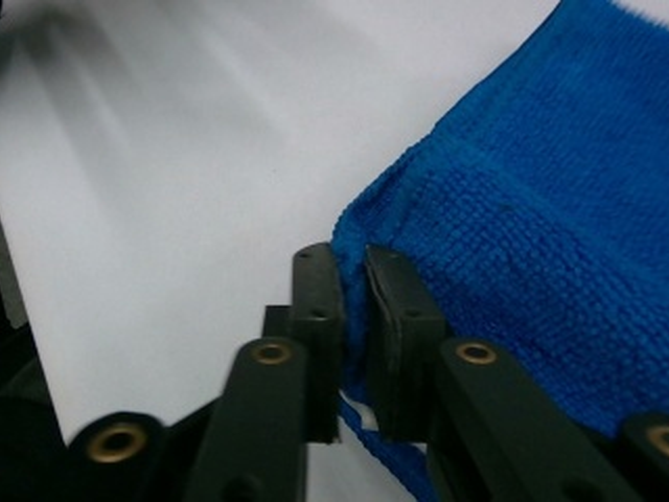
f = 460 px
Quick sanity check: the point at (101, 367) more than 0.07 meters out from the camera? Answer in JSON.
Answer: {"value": true}
